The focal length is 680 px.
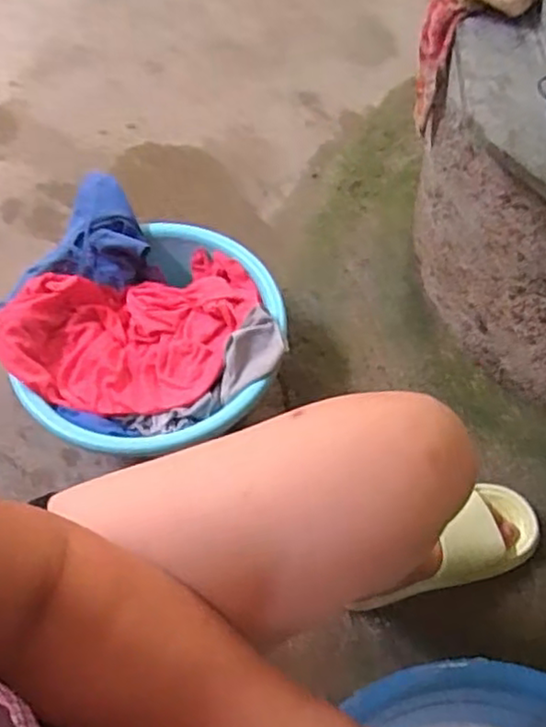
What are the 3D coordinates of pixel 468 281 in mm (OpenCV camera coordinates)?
(230, -93, 798)

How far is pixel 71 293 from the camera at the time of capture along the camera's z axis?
84.5cm

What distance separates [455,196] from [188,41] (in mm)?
785

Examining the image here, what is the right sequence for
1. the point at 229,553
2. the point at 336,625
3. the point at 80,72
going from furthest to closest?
the point at 80,72, the point at 336,625, the point at 229,553

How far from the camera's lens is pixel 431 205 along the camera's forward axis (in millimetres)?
842

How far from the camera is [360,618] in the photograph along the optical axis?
2.504 ft

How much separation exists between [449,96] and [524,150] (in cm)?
15.0

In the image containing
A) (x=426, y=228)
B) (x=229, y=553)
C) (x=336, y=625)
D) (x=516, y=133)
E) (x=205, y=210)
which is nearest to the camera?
(x=229, y=553)

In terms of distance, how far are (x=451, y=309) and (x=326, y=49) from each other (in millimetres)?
717

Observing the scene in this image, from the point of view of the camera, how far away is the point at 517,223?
679 millimetres

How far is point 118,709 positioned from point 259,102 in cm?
110.4

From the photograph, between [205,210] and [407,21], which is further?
[407,21]

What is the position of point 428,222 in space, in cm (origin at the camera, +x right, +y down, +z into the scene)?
(19.5, -17.1, 85.7)

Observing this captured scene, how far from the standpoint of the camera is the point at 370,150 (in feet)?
3.592

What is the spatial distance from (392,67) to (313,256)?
42.6 centimetres

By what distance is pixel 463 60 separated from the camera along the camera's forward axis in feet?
2.179

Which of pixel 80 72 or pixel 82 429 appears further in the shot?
pixel 80 72

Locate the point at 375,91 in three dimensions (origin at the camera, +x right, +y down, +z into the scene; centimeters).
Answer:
(18.4, -47.2, 124.8)

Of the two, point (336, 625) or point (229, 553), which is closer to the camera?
point (229, 553)

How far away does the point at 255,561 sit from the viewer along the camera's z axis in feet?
1.189

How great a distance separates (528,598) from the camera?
71.9 centimetres

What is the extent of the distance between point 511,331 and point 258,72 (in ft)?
2.547

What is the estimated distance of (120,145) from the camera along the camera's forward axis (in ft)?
3.942
